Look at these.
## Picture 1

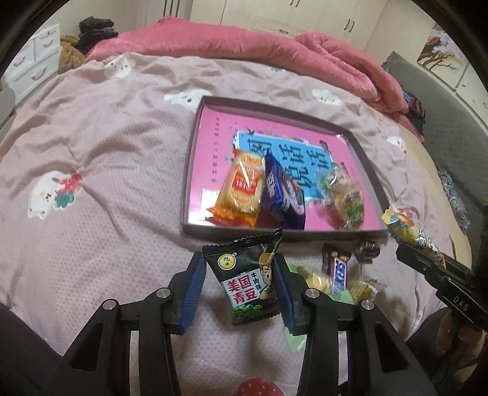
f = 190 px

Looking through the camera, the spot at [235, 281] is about 11 centimetres away.
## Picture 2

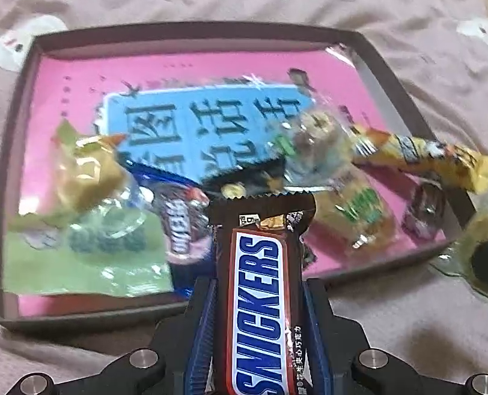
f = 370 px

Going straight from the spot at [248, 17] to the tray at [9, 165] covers 26 centimetres.
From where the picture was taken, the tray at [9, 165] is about 20 centimetres away.
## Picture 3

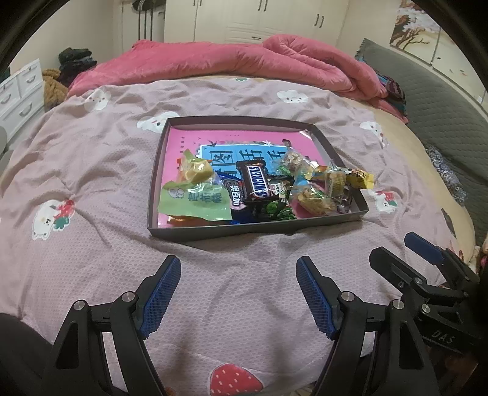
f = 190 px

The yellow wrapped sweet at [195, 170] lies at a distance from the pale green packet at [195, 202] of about 4 centimetres.
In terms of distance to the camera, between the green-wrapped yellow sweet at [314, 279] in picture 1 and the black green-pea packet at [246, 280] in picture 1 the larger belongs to the green-wrapped yellow sweet.
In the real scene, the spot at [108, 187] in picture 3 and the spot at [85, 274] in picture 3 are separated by 14 centimetres, point to point.
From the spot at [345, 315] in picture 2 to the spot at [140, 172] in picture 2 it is 15 centimetres.
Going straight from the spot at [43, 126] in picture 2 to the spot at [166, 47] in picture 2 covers 13 centimetres.
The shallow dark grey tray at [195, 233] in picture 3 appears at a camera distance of 20 centimetres.
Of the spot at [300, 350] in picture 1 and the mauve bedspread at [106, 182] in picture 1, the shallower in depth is the spot at [300, 350] in picture 1.
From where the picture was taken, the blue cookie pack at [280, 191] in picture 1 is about 17 centimetres away.
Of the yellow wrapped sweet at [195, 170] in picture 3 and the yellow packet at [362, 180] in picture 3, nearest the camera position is the yellow wrapped sweet.
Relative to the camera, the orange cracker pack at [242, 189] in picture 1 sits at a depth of 19 centimetres.
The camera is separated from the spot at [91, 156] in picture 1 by 19 centimetres.
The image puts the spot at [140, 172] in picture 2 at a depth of 21 centimetres.
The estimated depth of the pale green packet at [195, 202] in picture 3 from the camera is 20 centimetres.
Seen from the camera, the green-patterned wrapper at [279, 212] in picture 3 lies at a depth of 23 centimetres.
